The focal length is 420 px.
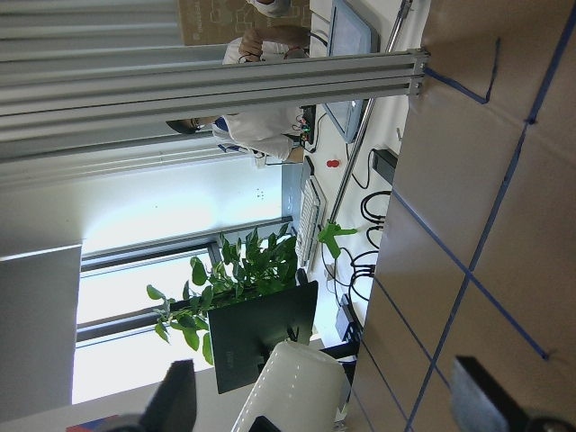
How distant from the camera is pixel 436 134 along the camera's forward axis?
2.148 ft

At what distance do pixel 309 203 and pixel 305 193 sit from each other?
0.045 m

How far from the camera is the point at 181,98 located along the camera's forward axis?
0.547 metres

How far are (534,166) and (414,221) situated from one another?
0.930 ft

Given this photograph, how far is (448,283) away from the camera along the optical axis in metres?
0.694

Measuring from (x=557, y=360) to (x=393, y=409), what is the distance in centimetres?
56.4

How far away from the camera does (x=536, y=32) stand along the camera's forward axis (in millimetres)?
456

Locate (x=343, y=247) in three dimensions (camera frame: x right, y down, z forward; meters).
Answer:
(0.168, 0.100, 1.313)

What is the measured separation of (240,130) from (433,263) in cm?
116.7

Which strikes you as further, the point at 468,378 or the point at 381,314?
the point at 381,314

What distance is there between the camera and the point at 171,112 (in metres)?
0.555

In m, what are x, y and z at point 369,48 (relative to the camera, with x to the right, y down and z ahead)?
(0.167, -0.353, 0.879)

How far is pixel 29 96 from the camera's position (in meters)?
0.497

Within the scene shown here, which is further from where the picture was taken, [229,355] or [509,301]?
[229,355]

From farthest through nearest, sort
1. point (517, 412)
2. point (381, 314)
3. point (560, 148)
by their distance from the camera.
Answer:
point (381, 314), point (560, 148), point (517, 412)

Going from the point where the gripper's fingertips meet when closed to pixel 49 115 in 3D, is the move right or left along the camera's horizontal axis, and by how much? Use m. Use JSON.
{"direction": "left", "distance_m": 0.307}

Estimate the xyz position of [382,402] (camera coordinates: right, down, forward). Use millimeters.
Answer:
(233, 468, 1047)

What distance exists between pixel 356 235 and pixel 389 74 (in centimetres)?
63.6

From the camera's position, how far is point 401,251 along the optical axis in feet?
2.695

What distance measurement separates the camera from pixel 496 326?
603mm

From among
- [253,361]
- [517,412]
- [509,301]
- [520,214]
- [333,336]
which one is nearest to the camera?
[517,412]

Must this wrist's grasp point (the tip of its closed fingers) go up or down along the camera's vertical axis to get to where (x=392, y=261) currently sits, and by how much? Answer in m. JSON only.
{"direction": "down", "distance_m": 0.036}

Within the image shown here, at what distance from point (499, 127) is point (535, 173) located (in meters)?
0.078

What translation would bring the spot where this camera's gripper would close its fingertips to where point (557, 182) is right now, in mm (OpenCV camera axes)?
(287, -95, 305)

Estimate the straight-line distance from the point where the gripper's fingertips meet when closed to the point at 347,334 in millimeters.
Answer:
1258

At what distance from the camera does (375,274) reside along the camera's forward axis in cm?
95.1

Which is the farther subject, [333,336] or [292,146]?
[292,146]
